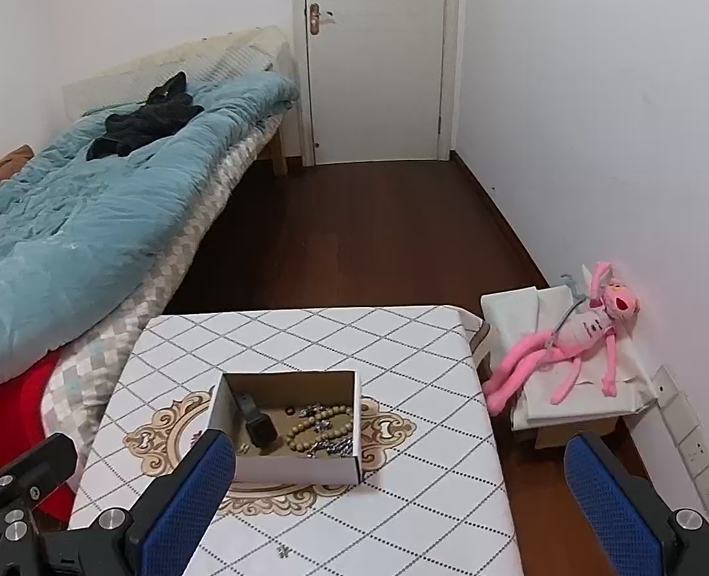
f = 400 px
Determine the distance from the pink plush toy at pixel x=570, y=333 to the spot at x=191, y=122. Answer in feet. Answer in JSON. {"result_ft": 4.7}
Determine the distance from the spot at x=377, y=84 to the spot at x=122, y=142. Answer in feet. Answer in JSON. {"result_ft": 4.7}
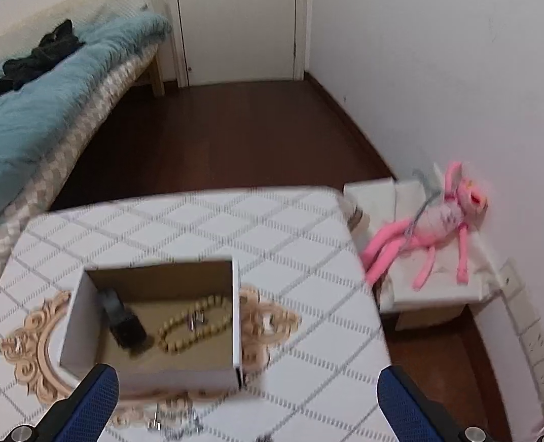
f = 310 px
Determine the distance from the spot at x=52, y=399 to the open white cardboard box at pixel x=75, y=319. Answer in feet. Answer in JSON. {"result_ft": 0.4}
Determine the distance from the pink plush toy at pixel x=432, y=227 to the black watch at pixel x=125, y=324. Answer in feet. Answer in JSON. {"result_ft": 2.4}
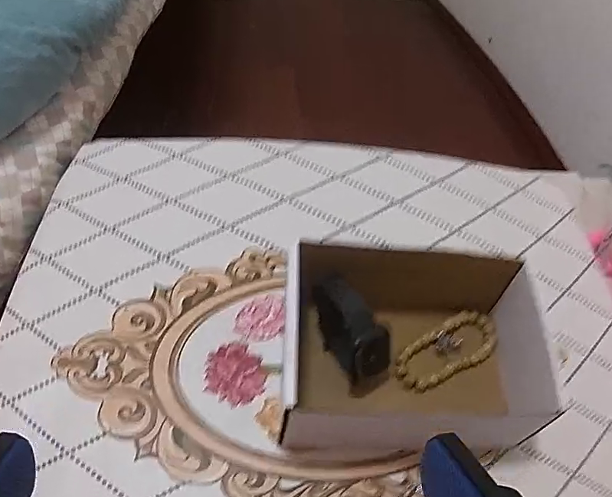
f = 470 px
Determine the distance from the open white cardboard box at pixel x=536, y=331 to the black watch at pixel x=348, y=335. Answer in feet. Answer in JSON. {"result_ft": 0.4}
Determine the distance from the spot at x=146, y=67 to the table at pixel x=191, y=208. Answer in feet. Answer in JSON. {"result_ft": 4.1}
